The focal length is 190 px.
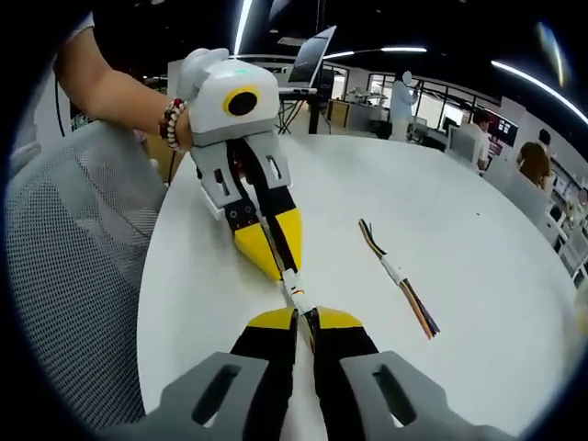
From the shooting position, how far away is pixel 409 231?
0.770 feet

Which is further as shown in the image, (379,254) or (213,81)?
(379,254)

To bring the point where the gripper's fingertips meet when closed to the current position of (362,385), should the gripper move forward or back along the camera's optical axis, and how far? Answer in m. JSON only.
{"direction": "back", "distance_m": 0.085}

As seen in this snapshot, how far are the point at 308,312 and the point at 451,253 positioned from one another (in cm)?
21.8

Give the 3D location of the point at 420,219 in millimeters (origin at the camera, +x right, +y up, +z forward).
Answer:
(186, 7, 263)

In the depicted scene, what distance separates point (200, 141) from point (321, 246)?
0.15m

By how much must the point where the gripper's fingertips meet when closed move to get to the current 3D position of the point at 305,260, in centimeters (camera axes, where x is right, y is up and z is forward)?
(-0.7, 2.0, 5.8)

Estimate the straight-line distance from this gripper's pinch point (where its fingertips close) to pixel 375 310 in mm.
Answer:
58

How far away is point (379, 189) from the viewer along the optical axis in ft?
1.06

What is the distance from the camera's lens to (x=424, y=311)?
14.0 centimetres

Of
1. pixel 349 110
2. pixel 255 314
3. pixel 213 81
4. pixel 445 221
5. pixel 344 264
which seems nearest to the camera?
pixel 213 81

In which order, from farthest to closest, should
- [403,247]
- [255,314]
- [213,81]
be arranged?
[403,247] > [255,314] > [213,81]

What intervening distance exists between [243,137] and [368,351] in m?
0.18

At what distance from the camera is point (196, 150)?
0.470 feet

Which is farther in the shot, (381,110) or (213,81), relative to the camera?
(381,110)

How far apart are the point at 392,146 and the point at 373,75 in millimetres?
6467

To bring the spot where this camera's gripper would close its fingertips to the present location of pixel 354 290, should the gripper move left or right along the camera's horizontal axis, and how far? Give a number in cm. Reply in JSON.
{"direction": "right", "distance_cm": 3.6}

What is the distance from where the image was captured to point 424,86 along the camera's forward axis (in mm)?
4017

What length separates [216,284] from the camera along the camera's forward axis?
0.15 meters

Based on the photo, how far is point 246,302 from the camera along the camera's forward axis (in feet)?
0.47

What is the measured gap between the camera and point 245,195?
0.15 m

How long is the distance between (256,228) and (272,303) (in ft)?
0.20

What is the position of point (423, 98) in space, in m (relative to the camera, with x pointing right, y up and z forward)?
(3.849, 3.954, 4.278)

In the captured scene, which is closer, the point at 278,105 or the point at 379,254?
the point at 278,105

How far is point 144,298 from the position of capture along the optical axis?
0.12 m

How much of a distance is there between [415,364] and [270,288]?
14.1 cm

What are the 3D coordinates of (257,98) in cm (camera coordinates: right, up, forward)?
(-3.3, 9.4, 12.1)
